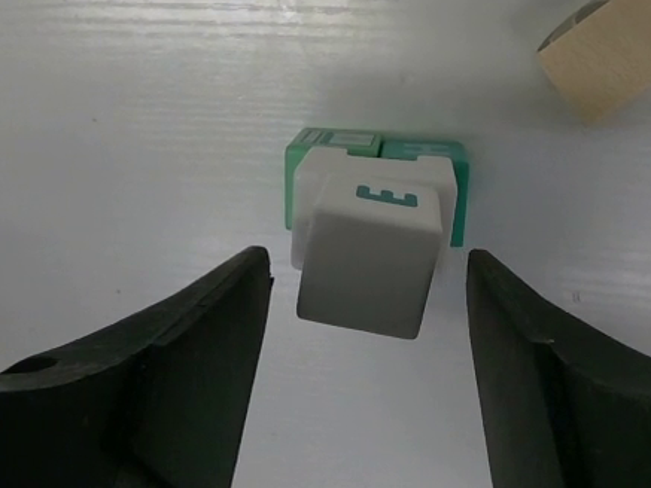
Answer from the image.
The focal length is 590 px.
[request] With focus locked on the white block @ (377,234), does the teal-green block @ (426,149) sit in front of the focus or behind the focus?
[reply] Behind the focus.
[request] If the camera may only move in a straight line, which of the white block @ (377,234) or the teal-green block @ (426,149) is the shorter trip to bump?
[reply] The white block.
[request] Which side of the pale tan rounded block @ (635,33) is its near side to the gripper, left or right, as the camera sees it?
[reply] Left.
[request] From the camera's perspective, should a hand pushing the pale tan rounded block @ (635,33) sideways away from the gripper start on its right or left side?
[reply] Left.
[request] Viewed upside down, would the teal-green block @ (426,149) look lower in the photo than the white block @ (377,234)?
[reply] Yes.
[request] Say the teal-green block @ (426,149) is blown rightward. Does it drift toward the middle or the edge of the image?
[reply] The edge.
